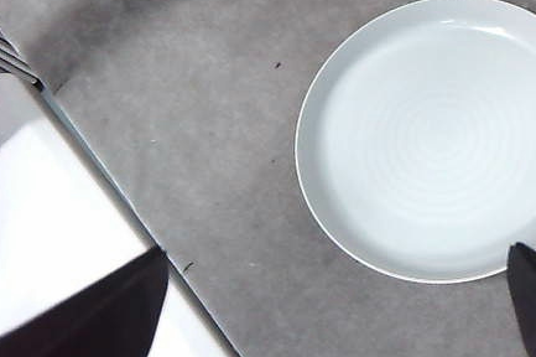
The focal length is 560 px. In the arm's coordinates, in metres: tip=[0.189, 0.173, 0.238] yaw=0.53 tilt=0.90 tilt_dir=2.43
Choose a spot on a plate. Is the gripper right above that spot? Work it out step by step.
Plate: pixel (449, 130)
Spot straight below the gripper: (484, 353)
Gap right in the picture ≈ -0.006 m
Gap up in the picture ≈ 0.129 m
Picture right, in the arm's axes = (cos(yaw), sin(yaw)) = (cos(0.53), sin(0.53)) = (0.863, 0.506)
Picture up, in the arm's axes = (-sin(yaw), cos(yaw)) = (-0.506, 0.863)
Move = gap right × picture right + gap up × picture up = -0.006 × (0.863, 0.506) + 0.129 × (-0.506, 0.863) = (-0.070, 0.108) m
New position = tip + move = (0.189, 0.173) + (-0.070, 0.108) = (0.119, 0.281) m
Distance to move = √((-0.070)² + 0.108²) = 0.129 m
Lined up (within 0.02 m)? 0.129 ≥ 0.02, so no
